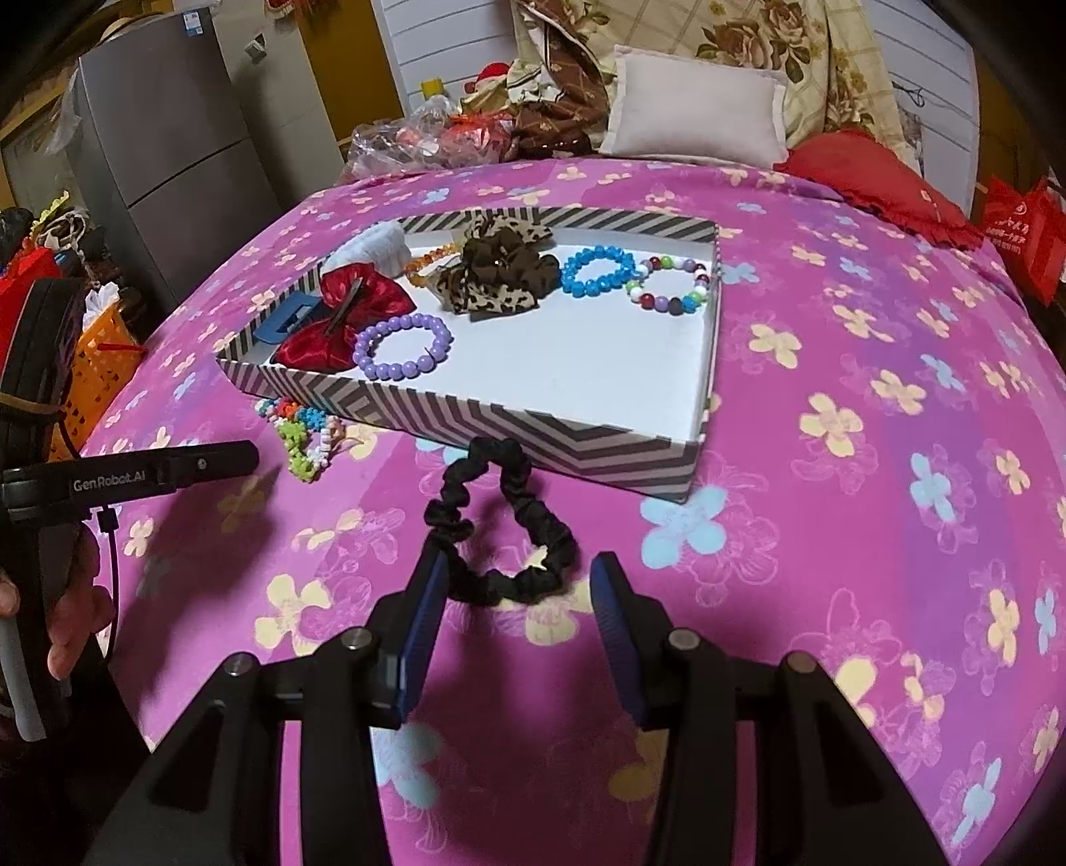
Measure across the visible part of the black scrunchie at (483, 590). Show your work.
Real span ≈ 5.8 cm
Edges: (451, 463), (533, 603)
Apparent span = √((533 - 451)² + (603 - 463)²) = 162 px
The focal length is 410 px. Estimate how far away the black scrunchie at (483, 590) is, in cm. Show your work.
Distance = focal length · real span / apparent span = 410 · 5.8 / 162 = 14.7 cm
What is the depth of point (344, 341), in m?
0.253
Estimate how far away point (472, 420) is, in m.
0.164
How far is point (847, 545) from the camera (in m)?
0.123
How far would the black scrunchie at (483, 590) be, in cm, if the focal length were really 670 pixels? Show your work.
Distance = focal length · real span / apparent span = 670 · 5.8 / 162 = 24.0 cm
